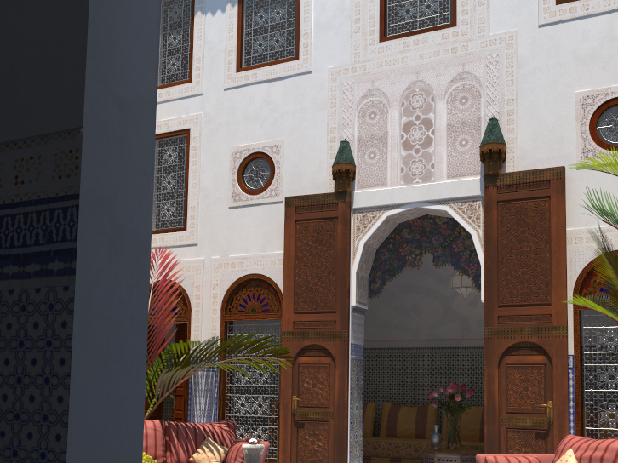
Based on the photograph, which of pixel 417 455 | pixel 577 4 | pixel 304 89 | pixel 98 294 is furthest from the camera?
pixel 417 455

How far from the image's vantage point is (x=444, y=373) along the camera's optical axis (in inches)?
309

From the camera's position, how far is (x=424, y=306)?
8.10 m

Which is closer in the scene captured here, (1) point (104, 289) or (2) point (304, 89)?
(1) point (104, 289)

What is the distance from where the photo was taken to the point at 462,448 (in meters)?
6.93

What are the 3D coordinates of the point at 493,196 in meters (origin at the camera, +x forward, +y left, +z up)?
(5.57, -1.36, 0.25)

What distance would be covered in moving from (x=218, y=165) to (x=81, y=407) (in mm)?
5998

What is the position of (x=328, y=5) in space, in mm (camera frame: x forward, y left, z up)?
(6654, -162, 1916)

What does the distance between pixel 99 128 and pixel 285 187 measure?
547 centimetres

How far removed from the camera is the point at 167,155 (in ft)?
23.5

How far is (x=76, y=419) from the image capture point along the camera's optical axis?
3.04 ft

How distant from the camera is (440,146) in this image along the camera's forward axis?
19.4 feet

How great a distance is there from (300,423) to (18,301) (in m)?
4.90

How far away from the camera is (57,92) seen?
4.06ft

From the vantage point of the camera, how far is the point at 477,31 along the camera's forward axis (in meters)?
5.97

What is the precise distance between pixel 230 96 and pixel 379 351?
127 inches

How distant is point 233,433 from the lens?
17.9 ft

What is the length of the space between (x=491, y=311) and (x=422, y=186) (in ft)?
3.72

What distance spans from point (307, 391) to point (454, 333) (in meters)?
2.53

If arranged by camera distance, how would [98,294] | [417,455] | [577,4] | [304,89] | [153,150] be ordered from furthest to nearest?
[417,455] > [304,89] > [577,4] > [153,150] > [98,294]

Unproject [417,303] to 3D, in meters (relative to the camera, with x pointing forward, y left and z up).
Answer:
(8.15, -1.19, -0.79)

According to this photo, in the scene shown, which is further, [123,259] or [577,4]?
[577,4]

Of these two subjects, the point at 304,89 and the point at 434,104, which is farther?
the point at 304,89
